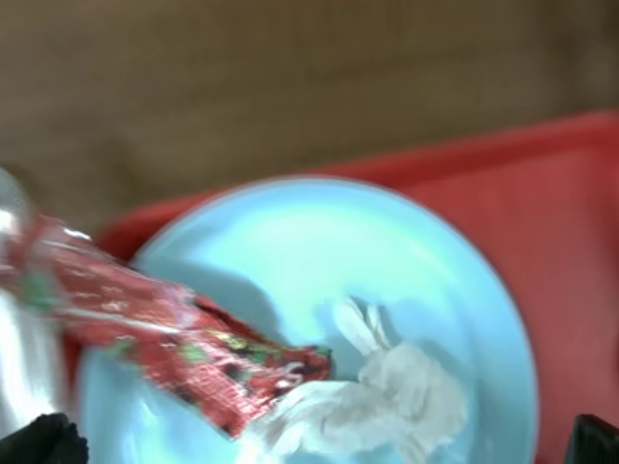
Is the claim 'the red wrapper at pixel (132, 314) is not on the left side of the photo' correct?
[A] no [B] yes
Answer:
[A] no
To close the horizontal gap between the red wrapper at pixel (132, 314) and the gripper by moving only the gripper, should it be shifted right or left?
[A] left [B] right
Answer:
[A] left
